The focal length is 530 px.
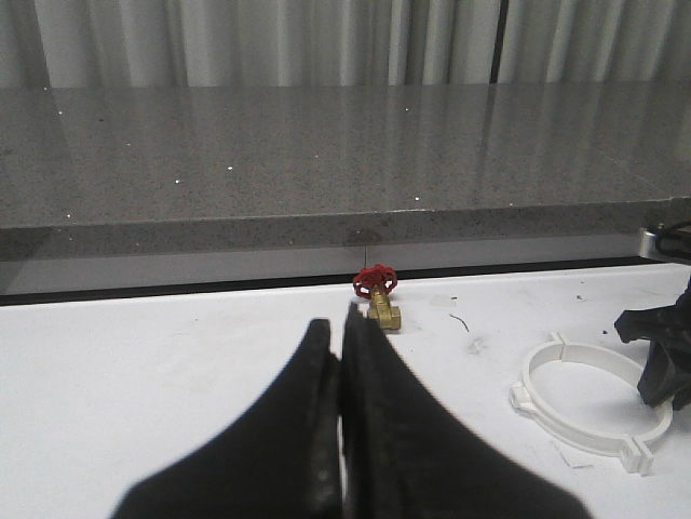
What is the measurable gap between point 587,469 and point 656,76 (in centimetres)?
114.4

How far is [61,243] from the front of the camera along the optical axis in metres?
0.573

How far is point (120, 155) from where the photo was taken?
2.477 feet

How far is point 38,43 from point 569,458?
1.171 m

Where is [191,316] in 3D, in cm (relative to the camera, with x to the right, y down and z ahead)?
(-17.0, 8.8, 58.1)

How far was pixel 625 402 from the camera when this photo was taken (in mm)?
476

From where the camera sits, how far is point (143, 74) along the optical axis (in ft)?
3.628

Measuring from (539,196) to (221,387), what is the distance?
0.422 metres

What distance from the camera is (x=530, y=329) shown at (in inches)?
22.35

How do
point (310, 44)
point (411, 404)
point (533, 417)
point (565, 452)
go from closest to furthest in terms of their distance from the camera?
point (411, 404) < point (565, 452) < point (533, 417) < point (310, 44)

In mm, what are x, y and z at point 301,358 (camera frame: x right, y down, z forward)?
(-9, 24, 102)

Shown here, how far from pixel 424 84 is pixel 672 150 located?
546mm

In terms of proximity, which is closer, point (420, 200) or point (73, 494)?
point (73, 494)

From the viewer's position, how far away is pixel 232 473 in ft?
0.203

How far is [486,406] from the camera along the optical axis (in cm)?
47.1

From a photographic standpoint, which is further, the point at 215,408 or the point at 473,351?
the point at 473,351

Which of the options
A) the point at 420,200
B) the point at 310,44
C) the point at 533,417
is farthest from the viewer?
the point at 310,44

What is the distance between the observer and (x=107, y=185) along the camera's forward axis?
65.7cm

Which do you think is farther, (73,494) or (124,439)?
(124,439)

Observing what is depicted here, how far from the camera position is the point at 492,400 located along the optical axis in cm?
47.8

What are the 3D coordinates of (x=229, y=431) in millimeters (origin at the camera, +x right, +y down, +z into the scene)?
(-16, 27, 73)

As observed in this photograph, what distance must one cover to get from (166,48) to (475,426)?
99.0 centimetres

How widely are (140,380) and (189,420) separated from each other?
7.4 cm
